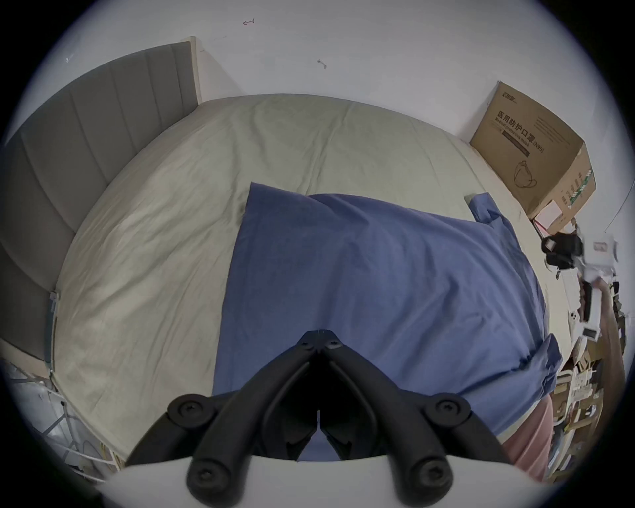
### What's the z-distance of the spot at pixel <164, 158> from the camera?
309 millimetres

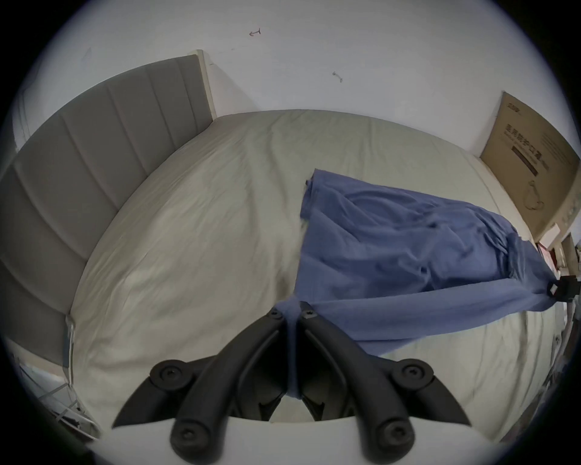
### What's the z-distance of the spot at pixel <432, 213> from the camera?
244 millimetres

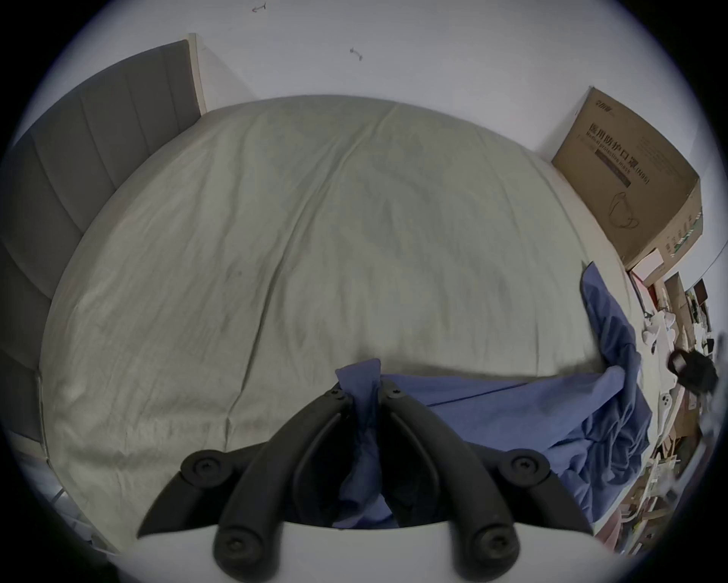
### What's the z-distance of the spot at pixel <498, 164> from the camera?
357 millimetres

